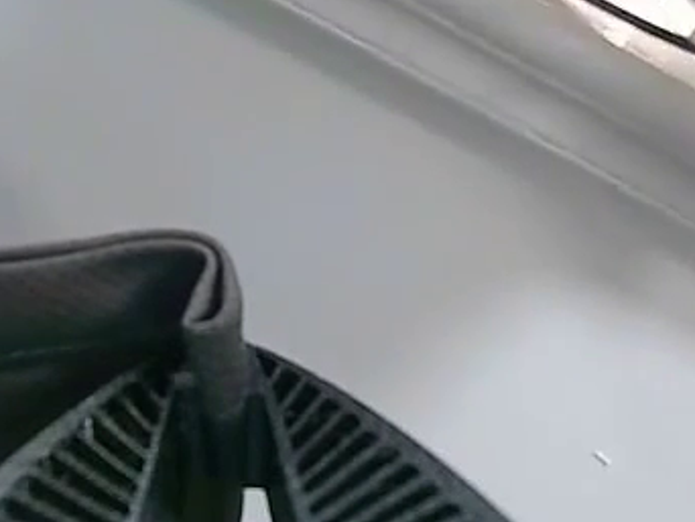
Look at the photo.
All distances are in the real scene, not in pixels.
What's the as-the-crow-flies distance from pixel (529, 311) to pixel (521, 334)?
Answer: 8 millimeters
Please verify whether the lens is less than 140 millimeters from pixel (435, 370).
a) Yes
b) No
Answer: b) No
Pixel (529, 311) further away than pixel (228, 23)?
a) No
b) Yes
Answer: b) Yes
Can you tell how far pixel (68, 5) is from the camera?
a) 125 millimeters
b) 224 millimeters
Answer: b) 224 millimeters
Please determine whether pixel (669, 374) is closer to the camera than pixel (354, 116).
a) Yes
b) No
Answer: b) No
